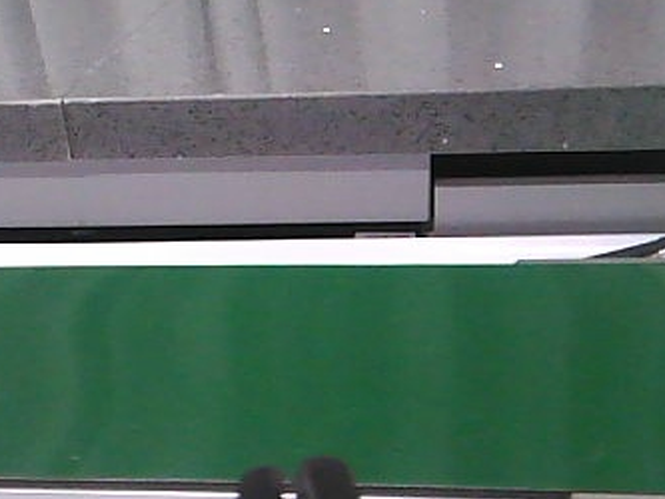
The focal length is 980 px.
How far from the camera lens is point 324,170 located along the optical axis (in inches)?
23.91

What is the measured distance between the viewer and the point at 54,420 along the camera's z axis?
0.332 m

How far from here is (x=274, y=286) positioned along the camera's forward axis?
0.416m

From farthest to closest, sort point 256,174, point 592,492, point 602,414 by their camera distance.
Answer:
1. point 256,174
2. point 602,414
3. point 592,492

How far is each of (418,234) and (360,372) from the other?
11.20 inches

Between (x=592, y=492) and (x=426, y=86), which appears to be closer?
(x=592, y=492)

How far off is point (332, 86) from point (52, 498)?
34.9 cm

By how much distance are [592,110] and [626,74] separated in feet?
0.115

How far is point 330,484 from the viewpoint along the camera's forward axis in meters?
0.106

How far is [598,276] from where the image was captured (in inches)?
16.31

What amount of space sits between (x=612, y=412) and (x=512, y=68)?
1.068ft

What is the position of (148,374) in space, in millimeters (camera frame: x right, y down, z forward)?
(-68, 46, 358)

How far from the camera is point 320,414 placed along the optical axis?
33.1 cm

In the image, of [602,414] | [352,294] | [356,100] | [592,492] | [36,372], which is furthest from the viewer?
[356,100]

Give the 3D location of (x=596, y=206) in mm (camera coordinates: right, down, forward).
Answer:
(161, -26, 612)

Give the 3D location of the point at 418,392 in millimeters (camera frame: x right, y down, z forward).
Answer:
(30, 50, 342)

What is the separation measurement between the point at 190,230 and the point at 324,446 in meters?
0.342

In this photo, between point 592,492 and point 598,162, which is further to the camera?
point 598,162

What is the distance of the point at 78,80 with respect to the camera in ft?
2.051

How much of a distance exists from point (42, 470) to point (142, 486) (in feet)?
0.112

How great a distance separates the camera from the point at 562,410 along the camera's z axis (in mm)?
329

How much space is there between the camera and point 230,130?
1.927 feet

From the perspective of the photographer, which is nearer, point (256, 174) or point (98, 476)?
point (98, 476)
